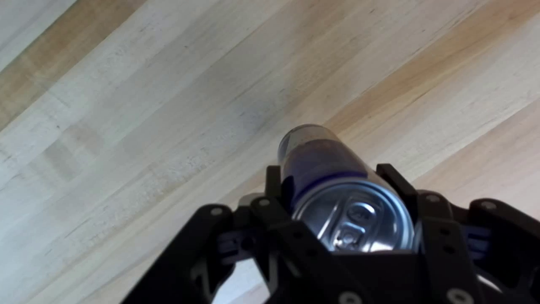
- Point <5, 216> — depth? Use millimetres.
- 299 mm
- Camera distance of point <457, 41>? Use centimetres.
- 26.5 cm
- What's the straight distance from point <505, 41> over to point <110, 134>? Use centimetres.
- 35.7 cm
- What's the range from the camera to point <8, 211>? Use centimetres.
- 29.7 cm
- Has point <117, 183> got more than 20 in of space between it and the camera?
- No
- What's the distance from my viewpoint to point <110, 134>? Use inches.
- 11.0 in
